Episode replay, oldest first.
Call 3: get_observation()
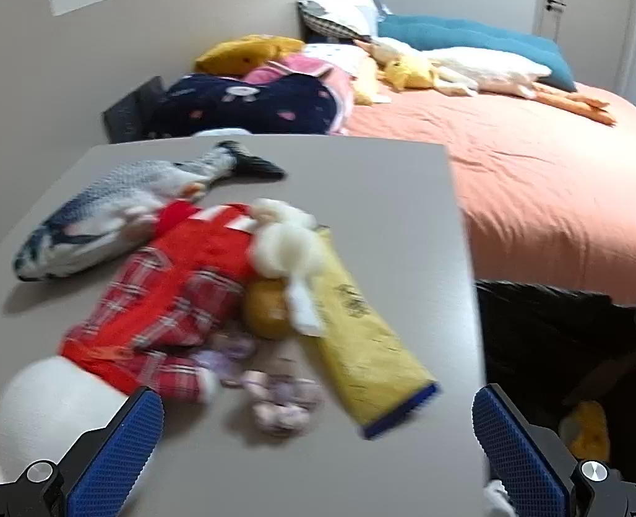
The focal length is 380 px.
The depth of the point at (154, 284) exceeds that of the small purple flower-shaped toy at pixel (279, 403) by 2.9cm.
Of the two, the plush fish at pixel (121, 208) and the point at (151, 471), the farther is the plush fish at pixel (121, 208).
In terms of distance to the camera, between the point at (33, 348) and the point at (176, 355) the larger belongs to the point at (33, 348).
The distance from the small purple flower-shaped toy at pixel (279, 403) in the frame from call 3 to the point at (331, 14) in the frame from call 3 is 179.4cm.
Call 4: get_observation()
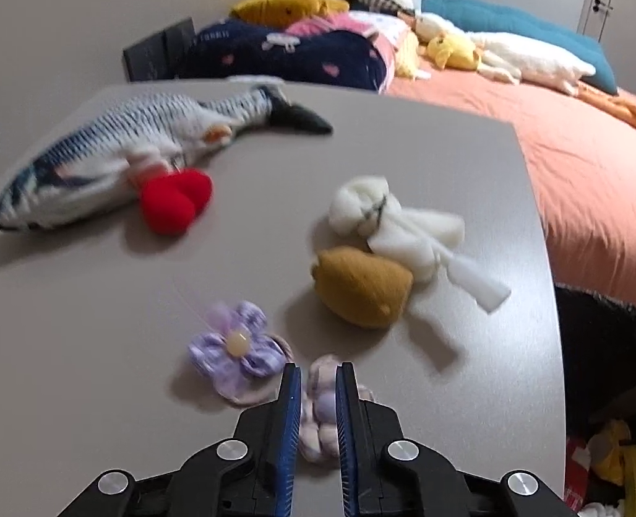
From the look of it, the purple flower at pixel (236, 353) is 15.4cm from the camera.
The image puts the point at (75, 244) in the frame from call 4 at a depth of 21.7cm.
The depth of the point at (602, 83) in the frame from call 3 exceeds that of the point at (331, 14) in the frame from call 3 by 78.3cm.
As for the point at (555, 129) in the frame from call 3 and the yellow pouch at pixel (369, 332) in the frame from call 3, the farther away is the point at (555, 129) in the frame from call 3.
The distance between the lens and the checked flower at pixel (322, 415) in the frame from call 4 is 13.6cm.
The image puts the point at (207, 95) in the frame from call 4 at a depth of 36.2cm.
